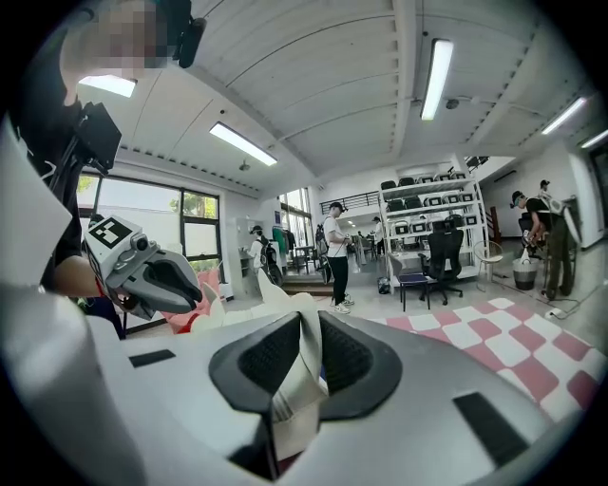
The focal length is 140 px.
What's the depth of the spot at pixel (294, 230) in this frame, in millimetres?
5332 mm
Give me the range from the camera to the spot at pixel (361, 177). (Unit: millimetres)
5159 mm
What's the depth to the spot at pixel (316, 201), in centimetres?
531.5 cm
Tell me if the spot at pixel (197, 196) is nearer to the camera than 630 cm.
yes
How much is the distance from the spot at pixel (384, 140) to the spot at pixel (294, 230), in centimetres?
394.0 cm
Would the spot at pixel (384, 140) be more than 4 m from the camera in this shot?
no
